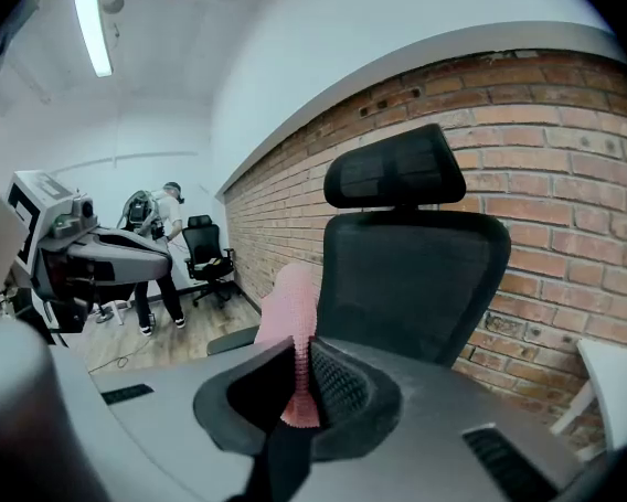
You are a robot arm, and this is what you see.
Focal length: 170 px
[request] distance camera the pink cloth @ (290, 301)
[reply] It's about 10cm away.
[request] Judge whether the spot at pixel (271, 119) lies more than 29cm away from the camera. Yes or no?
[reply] Yes
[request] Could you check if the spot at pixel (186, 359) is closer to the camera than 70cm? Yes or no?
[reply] No
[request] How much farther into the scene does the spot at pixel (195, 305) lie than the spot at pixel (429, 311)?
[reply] Just about 156cm.
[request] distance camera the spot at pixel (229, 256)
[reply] 216cm from the camera.
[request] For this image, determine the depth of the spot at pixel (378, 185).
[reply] That's 39cm.
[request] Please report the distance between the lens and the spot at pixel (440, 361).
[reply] Around 27cm.
